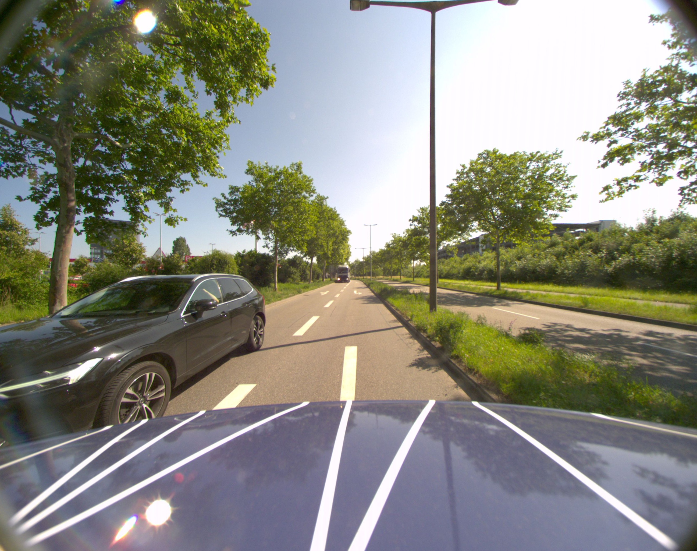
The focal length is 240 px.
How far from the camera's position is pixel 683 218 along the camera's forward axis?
2210cm

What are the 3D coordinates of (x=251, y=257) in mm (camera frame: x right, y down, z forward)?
(-13320, -2825, 33010)

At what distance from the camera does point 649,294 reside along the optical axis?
15.7 metres

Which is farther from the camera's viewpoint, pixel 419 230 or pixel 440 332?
pixel 419 230

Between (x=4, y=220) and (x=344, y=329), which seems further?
(x=4, y=220)

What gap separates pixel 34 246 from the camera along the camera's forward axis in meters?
15.7

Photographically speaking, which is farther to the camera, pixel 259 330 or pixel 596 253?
pixel 596 253

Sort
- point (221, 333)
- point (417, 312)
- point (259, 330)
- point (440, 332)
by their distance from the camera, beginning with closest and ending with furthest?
1. point (221, 333)
2. point (440, 332)
3. point (259, 330)
4. point (417, 312)

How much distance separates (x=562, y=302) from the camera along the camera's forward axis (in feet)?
41.1

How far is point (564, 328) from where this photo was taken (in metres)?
7.68

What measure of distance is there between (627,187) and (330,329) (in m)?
12.3

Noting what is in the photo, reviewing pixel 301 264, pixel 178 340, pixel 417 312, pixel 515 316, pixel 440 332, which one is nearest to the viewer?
pixel 178 340

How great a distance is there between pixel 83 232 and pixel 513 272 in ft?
134

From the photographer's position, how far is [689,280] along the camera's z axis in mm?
15404

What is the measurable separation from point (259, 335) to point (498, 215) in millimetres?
19469

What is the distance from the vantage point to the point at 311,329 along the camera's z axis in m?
7.61

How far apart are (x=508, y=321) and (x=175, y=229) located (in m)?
12.3

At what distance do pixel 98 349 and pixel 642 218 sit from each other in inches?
1563

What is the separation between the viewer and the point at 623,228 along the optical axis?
27.3 meters

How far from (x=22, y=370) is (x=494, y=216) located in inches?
945

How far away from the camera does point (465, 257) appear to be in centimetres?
6249

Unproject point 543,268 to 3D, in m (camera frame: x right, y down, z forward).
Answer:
(23.18, -1.12, 29.30)

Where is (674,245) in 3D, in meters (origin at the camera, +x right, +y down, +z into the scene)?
(22.25, -2.22, 16.76)
